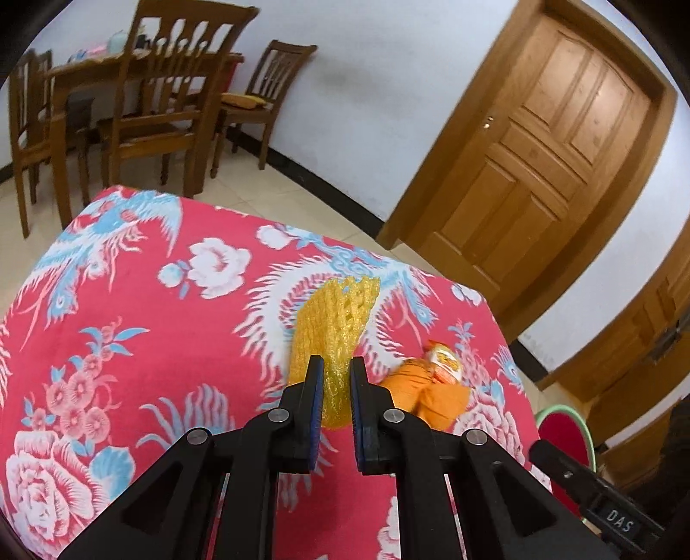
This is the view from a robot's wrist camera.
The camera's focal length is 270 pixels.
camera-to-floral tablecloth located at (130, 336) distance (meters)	0.14
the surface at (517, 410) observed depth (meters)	0.25
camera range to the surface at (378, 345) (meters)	0.23
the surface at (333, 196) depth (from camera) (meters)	1.54
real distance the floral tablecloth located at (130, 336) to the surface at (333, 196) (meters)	1.54
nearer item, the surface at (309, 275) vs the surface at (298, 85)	surface at (309, 275)
